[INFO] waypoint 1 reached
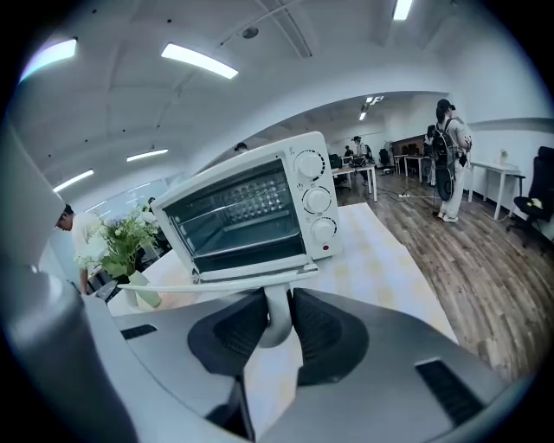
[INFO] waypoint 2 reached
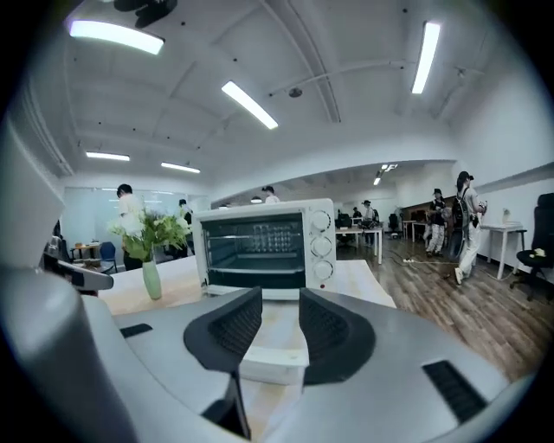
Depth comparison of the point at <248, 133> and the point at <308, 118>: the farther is the point at <248, 133>.
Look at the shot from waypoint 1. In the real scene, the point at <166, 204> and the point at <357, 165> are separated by 124.3 inches, point to point.
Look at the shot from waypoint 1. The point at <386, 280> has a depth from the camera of 7.9 inches.
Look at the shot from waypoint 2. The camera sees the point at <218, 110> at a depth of 100.6 inches.
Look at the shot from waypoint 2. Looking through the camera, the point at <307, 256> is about 12.8 inches away.
